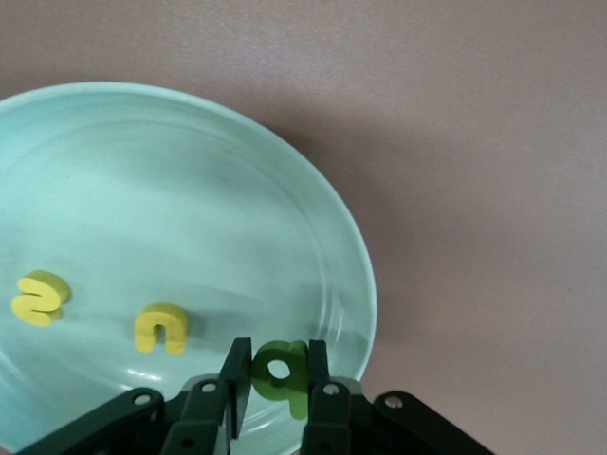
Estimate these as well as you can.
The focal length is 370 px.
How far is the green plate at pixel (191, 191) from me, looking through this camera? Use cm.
15.9 cm
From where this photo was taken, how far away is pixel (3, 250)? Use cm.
16.1 cm
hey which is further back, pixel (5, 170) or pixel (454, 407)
pixel (454, 407)
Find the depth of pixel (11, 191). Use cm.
15.0 cm
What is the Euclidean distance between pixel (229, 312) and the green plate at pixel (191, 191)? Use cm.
6.2 cm
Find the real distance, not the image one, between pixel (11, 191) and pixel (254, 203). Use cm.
10.0 cm
